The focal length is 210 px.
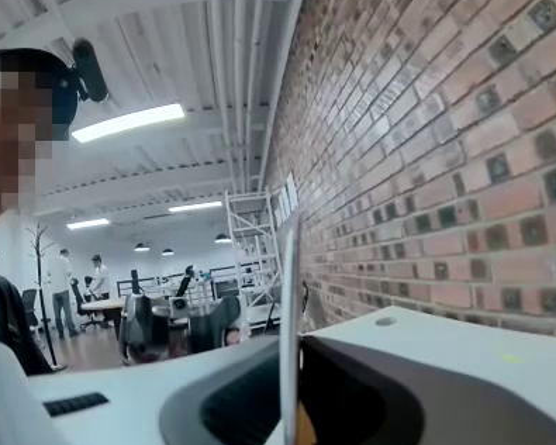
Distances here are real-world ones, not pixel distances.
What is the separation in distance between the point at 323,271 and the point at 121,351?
1172 mm

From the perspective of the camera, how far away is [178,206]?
4.25 m

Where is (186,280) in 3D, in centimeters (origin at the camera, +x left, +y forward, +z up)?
(146.1, 320.2, -91.6)

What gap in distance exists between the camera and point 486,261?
11.65 inches

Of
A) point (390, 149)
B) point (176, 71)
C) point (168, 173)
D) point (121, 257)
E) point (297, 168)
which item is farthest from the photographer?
point (121, 257)

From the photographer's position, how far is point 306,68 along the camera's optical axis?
1056 millimetres

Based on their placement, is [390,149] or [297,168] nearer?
[390,149]

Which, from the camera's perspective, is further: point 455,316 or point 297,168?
point 297,168

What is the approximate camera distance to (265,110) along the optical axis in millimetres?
2650

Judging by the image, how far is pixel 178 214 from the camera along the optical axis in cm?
442.1

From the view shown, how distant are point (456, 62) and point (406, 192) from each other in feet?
1.10

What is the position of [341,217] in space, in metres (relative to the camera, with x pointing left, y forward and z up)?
(-0.284, 0.923, 0.023)

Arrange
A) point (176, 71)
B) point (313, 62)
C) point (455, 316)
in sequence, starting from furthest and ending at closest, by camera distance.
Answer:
point (176, 71) > point (313, 62) > point (455, 316)

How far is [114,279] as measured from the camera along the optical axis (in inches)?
170.72

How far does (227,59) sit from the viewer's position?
1569 millimetres

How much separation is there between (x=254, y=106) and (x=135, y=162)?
92.65 inches

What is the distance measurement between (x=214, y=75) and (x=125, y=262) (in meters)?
4.42

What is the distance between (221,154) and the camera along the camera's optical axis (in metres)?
3.79

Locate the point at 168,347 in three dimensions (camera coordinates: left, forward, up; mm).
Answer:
(131, 215, -144)

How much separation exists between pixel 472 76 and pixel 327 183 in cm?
78.6

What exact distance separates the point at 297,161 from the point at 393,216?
3.325 feet

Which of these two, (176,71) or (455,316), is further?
(176,71)

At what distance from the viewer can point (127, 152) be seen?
3.01 meters
